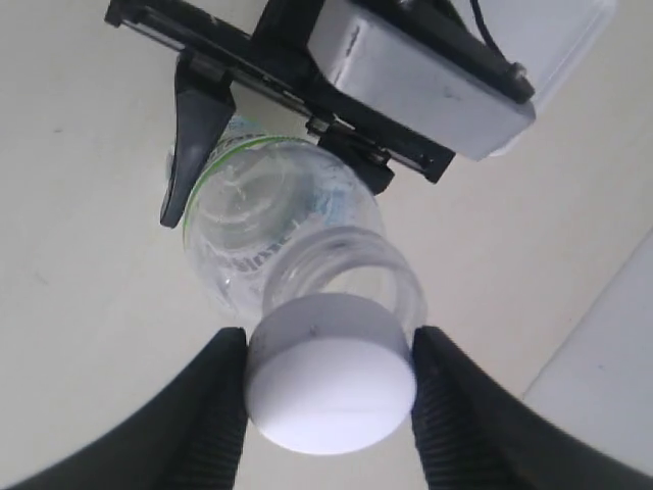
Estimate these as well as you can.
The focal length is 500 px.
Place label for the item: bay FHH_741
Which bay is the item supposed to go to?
FHH_741

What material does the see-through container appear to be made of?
Clear plastic

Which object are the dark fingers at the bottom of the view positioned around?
The white cap

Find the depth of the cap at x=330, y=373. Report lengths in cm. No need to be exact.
10

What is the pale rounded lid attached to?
The clear bottle

